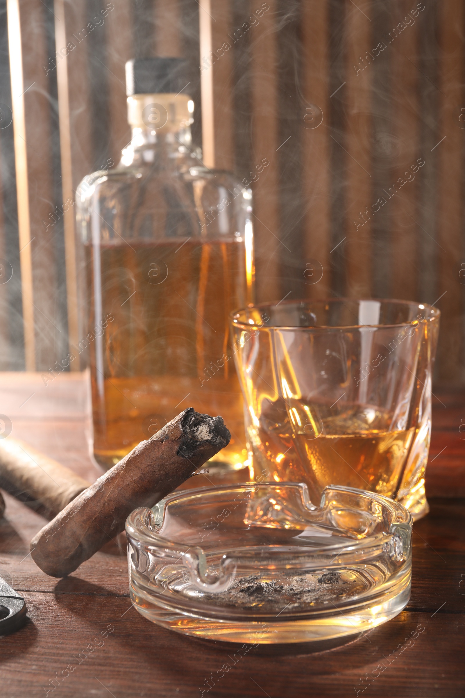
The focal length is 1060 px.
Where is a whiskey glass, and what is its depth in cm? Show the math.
Location: (340, 393)
Edges: (252, 307), (428, 508)
Span in the image = √((428 - 252)² + (508 - 307)²) = 267 px
True span ≈ 12.2 cm
Depth = focal length × true span / span in the image = 1060 × 12.2 / 267 = 48.4 cm
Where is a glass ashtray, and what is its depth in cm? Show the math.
Location: (270, 562)
Edges: (128, 562), (411, 562)
Span in the image = 411 - 128 = 283 px
True span ≈ 10.7 cm
Depth = focal length × true span / span in the image = 1060 × 10.7 / 283 = 40.1 cm
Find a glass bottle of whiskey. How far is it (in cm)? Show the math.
Location: (164, 274)
Edges: (160, 428), (164, 58)
Span in the image = √((164 - 160)² + (428 - 58)²) = 370 px
True span ≈ 19.7 cm
Depth = focal length × true span / span in the image = 1060 × 19.7 / 370 = 56.4 cm
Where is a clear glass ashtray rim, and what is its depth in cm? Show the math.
Location: (299, 551)
Edges: (128, 530), (412, 524)
Span in the image = √((412 - 128)² + (530 - 524)²) = 284 px
True span ≈ 10.8 cm
Depth = focal length × true span / span in the image = 1060 × 10.8 / 284 = 40.3 cm
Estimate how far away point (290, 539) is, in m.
0.45
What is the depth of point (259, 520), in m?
0.46
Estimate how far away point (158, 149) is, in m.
0.56
